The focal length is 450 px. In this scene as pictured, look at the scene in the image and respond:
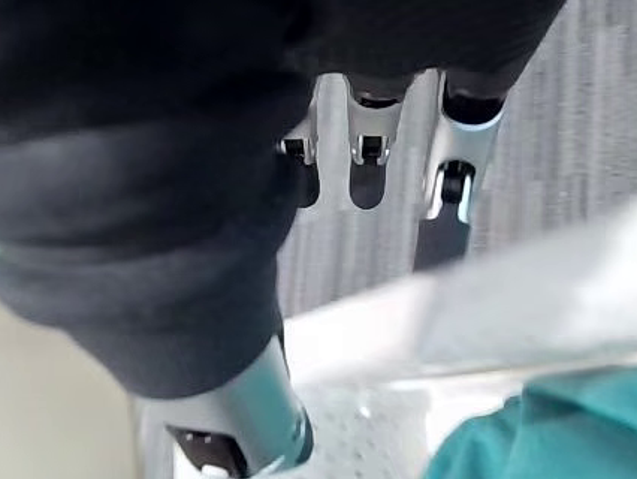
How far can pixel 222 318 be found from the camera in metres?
0.073

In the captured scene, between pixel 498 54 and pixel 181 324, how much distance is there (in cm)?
7.2

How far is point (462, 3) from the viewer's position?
6.5 cm

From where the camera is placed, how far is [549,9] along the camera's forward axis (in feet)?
0.236

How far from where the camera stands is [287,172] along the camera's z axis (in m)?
0.069

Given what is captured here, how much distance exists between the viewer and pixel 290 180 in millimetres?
70

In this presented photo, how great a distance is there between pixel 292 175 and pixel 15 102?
36 millimetres

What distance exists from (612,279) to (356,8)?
0.339ft

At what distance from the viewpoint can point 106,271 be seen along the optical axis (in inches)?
2.50

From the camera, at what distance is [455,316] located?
0.496 ft

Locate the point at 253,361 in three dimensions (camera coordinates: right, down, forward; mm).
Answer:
(-11, 22, 81)

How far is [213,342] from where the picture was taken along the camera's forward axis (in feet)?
0.244

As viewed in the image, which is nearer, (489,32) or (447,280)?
(489,32)

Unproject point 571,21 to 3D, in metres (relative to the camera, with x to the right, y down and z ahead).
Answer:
(0.360, -0.309, 0.607)

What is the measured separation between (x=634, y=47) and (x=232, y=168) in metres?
0.674

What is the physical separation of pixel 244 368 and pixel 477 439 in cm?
13.9

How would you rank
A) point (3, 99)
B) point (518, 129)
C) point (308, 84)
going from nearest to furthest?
point (3, 99) < point (308, 84) < point (518, 129)

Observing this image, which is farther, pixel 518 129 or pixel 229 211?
pixel 518 129

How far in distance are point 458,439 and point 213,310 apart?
0.160 meters

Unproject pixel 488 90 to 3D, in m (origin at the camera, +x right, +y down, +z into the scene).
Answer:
(0.041, -0.036, 0.104)

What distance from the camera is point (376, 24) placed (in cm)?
6.7

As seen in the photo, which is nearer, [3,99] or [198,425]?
[3,99]

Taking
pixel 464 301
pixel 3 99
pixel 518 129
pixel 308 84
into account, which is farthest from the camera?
pixel 518 129
